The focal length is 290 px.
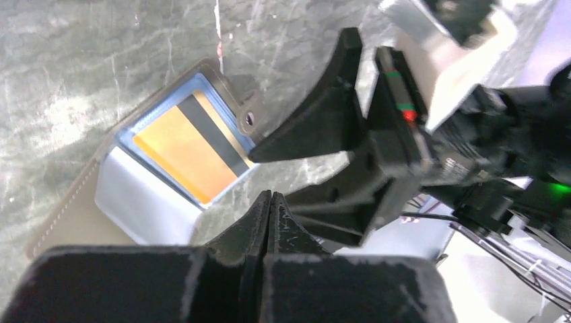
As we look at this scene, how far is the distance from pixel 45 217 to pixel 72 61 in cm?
10.3

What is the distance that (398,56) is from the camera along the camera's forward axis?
0.498ft

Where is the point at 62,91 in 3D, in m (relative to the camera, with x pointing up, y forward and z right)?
(0.040, 0.159, -0.123)

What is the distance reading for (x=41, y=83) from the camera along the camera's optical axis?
0.152 meters

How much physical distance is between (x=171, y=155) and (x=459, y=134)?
0.178 m

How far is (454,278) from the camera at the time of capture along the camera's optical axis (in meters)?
1.000

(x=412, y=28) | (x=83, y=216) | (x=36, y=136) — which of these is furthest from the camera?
(x=83, y=216)

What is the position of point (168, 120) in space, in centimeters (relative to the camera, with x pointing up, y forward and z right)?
(2.8, 18.9, -7.6)

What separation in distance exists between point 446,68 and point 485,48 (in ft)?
0.044

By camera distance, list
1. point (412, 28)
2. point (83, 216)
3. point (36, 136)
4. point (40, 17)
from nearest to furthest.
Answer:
point (412, 28) < point (40, 17) < point (36, 136) < point (83, 216)

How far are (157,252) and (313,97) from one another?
0.567 ft

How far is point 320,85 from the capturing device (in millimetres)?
190

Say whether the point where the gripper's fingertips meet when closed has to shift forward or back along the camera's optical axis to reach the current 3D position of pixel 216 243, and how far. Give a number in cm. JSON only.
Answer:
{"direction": "back", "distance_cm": 6.8}

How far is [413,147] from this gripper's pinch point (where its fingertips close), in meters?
0.070

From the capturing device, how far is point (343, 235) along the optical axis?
0.635 ft

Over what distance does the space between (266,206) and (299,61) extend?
0.161 metres

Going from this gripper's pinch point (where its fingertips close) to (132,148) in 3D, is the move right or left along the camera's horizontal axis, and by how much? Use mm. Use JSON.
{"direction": "left", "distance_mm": 91}

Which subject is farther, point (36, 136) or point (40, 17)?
point (36, 136)

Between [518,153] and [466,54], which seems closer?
[466,54]

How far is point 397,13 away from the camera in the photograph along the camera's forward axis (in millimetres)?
101

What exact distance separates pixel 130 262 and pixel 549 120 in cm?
18.4

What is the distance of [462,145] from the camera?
5.84 inches

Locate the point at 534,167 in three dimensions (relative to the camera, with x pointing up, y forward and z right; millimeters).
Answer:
(-2, 156, 136)

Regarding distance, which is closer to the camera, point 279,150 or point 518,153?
point 518,153

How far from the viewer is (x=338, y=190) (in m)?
0.152

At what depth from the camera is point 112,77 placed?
0.169 m

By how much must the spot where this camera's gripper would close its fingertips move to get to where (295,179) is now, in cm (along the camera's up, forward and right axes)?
(0.0, 16.3, 1.7)
